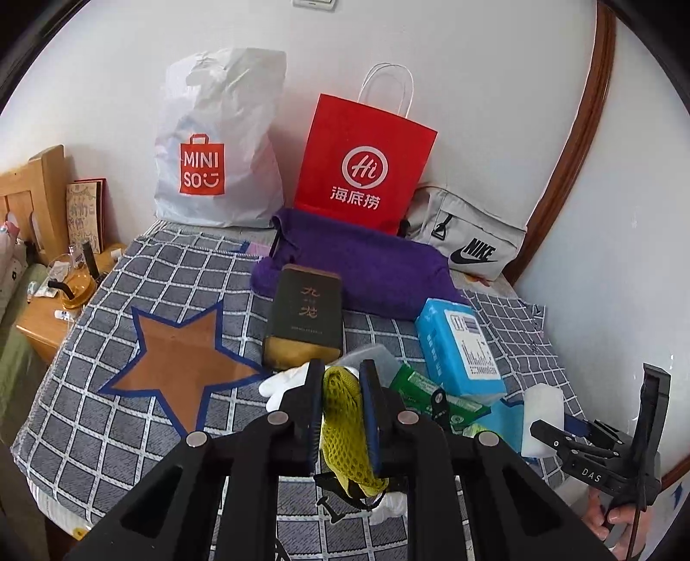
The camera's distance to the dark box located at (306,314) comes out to 27.4 cm.
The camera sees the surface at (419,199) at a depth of 55.0 cm.
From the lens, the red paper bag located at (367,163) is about 44.2 cm away.
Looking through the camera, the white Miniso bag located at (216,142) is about 30.9 cm away.
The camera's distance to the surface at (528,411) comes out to 21.9 cm.
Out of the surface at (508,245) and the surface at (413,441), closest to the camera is the surface at (413,441).
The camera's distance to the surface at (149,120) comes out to 38.8 cm.
